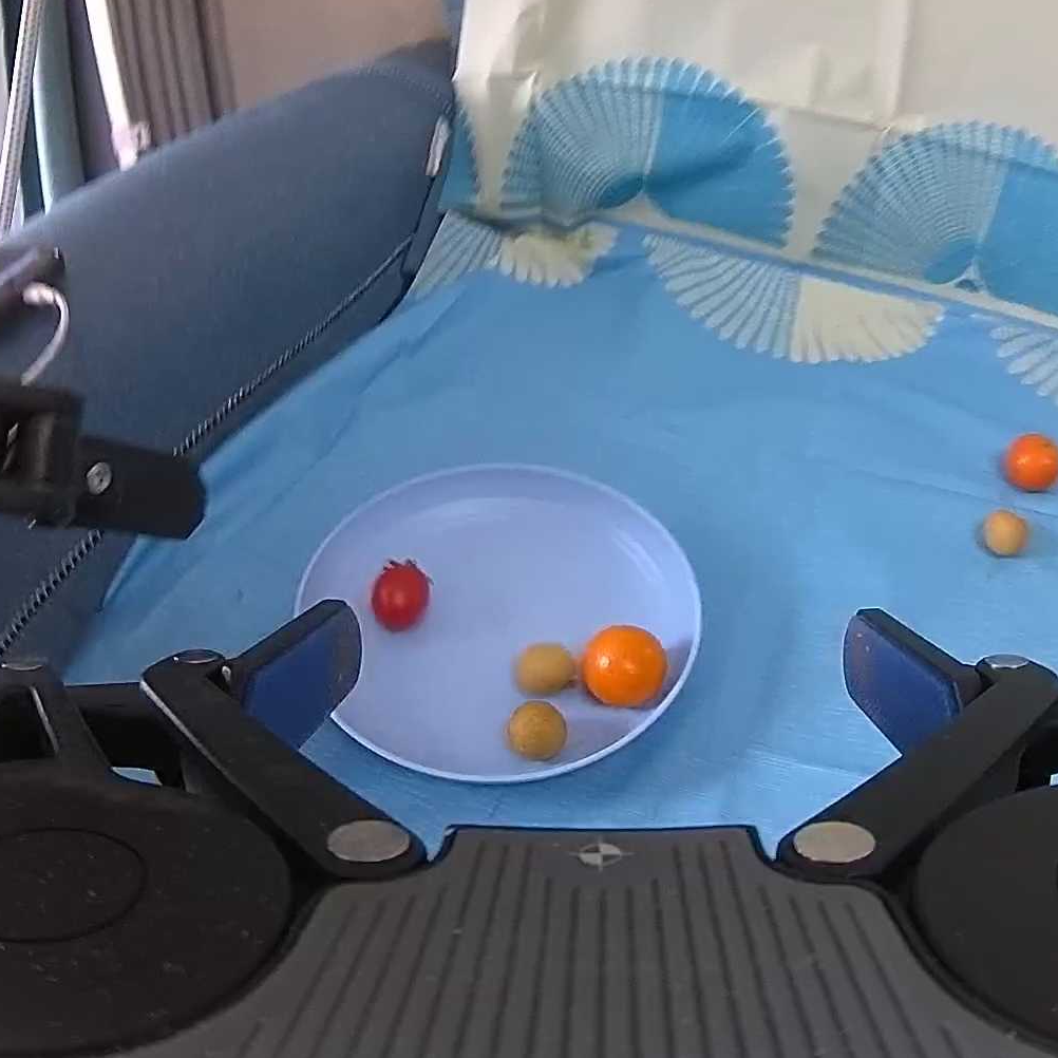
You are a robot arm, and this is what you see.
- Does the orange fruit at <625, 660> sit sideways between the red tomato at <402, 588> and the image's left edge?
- no
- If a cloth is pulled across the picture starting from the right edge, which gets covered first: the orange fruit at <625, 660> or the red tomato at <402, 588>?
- the orange fruit
